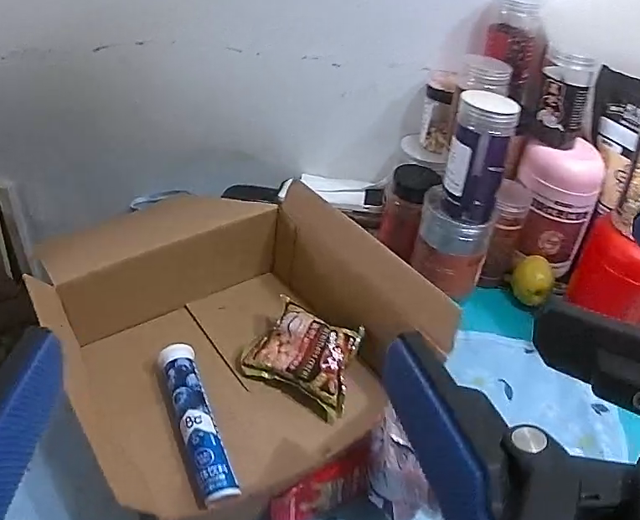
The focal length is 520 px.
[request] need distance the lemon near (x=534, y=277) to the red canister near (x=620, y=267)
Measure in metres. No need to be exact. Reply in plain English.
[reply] Around 0.14 m.
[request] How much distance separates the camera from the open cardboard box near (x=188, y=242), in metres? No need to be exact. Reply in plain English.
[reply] It's roughly 0.46 m from the lens.
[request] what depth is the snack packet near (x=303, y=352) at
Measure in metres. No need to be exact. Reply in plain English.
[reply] Around 0.43 m.
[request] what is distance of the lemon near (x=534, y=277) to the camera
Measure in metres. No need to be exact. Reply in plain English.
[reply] It's roughly 0.54 m from the lens.
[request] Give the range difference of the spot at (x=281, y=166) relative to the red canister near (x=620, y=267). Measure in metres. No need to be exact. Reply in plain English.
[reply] 0.31 m more distance.
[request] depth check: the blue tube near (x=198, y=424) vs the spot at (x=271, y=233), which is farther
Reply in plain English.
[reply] The spot at (x=271, y=233) sits farther back.
